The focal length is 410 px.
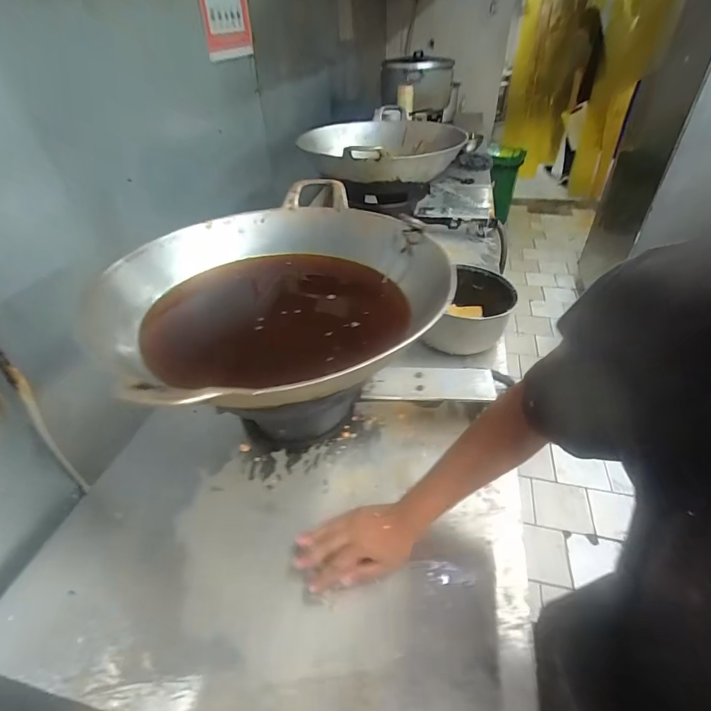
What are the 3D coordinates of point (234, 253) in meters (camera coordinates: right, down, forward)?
(-0.244, -0.206, 0.827)

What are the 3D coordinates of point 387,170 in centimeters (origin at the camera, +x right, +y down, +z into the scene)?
(8.6, -50.3, 111.1)

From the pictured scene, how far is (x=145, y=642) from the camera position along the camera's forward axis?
0.51 meters

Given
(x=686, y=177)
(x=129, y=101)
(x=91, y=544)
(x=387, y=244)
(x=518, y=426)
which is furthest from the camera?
(x=686, y=177)

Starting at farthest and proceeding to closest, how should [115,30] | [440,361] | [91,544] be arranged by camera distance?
[115,30] > [440,361] > [91,544]

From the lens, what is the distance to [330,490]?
0.67 m

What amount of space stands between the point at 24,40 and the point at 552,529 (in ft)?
7.16

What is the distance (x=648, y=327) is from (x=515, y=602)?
0.44 m

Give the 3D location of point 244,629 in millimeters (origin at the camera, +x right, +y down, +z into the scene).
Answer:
(-142, 352, 526)

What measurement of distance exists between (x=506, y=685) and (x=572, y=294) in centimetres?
231.2

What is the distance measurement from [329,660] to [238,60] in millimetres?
1546

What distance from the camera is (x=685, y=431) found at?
0.758 feet

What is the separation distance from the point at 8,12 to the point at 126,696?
1.53m

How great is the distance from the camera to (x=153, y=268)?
2.505 feet

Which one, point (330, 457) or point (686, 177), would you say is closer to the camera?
point (330, 457)

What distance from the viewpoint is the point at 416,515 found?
0.57 m

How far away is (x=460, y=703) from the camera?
1.514ft

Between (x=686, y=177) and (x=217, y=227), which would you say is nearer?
(x=217, y=227)

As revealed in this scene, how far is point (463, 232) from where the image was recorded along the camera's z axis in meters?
1.39

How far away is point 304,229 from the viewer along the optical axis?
828 millimetres

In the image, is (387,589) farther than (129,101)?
No

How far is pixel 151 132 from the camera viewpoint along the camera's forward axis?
139.2cm

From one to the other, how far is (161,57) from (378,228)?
0.88 metres
